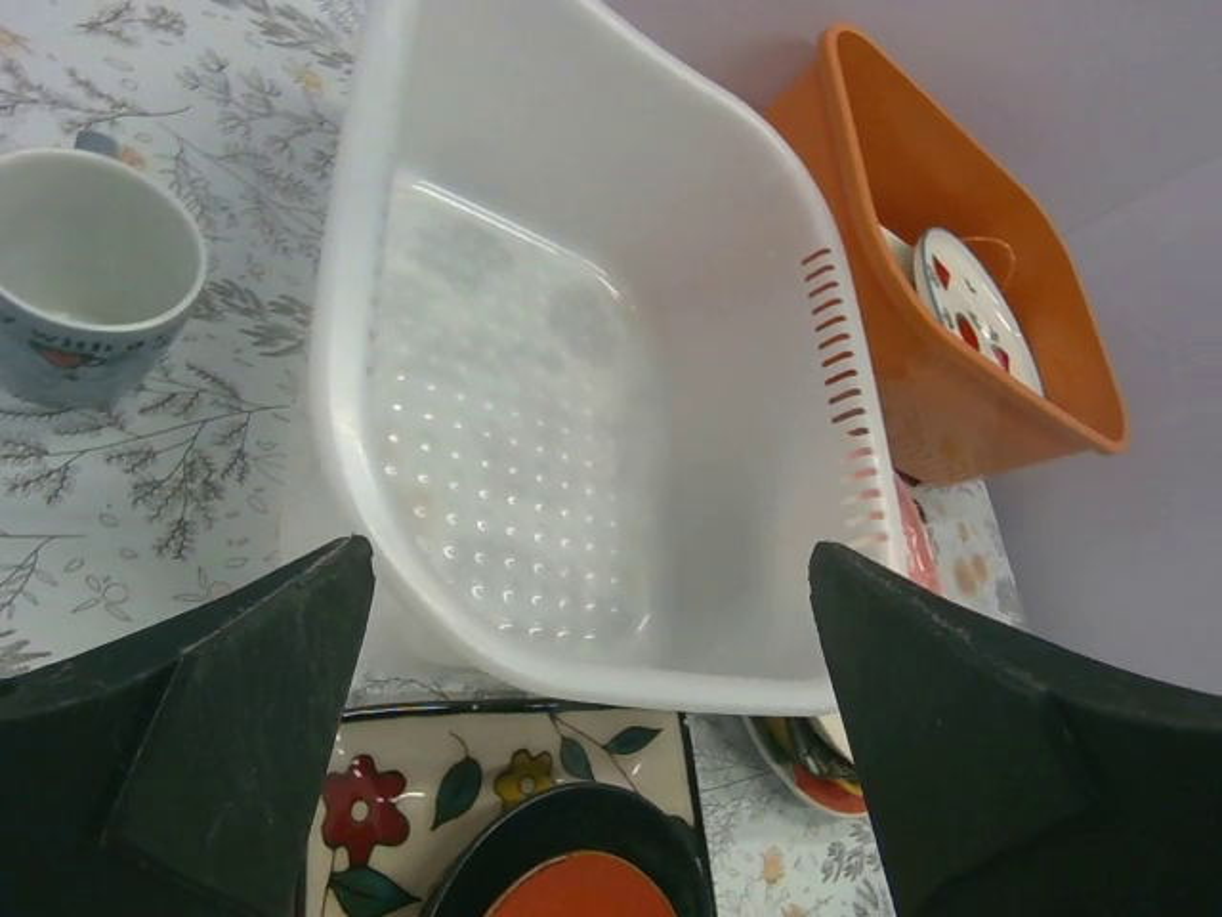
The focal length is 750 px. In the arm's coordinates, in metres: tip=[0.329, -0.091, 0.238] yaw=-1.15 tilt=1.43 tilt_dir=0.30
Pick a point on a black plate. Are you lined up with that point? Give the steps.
Black plate: pixel (575, 816)
Spot straight below the gripper: (253, 717)
Offset right in the picture ≈ 0.127 m
Offset up in the picture ≈ -0.033 m
Picture right, in the arm's axes = (cos(yaw), sin(yaw)) = (cos(-1.15), sin(-1.15)) = (0.408, -0.913)
Picture up, in the arm's axes = (-sin(yaw), cos(yaw)) = (0.913, 0.408)
Move = offset right × picture right + offset up × picture up = 0.127 × (0.408, -0.913) + (-0.033) × (0.913, 0.408) = (0.022, -0.129) m
New position = tip + move = (0.329, -0.091) + (0.022, -0.129) = (0.351, -0.220) m
Length of the move = √(0.022² + (-0.129)²) = 0.131 m
Lined up (within 0.02 m)? 0.131 ≥ 0.02, so no
